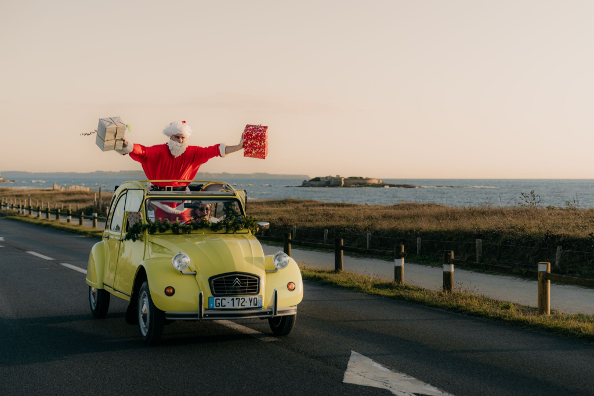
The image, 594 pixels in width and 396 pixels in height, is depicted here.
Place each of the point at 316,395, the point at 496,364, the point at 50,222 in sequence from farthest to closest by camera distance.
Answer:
1. the point at 50,222
2. the point at 496,364
3. the point at 316,395

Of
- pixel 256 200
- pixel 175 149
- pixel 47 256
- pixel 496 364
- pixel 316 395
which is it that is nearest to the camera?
pixel 316 395

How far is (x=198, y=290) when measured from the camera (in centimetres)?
652

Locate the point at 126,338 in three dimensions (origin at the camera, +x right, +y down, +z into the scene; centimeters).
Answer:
(-207, 171, 712)

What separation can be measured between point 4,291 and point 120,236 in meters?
4.18

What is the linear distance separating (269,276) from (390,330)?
200cm

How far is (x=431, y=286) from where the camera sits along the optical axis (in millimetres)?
12344

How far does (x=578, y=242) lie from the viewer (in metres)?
16.3

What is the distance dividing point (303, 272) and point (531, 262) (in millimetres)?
6538

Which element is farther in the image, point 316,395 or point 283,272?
point 283,272

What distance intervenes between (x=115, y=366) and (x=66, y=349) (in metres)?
1.05

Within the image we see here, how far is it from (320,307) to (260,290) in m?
3.15

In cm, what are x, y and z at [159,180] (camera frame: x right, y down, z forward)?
(-191, -24, 816)

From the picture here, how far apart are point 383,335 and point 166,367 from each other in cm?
295

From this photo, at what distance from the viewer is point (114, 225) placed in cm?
854

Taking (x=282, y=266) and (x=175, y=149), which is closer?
(x=282, y=266)

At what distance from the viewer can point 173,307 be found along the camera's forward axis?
646cm

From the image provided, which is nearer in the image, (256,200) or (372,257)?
(372,257)

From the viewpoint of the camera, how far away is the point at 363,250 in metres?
12.6

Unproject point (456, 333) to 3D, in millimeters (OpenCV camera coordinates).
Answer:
(2106, 1795, 7762)

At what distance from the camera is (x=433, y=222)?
2539 centimetres

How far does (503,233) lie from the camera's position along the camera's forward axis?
1884 centimetres

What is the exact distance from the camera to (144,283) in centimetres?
684
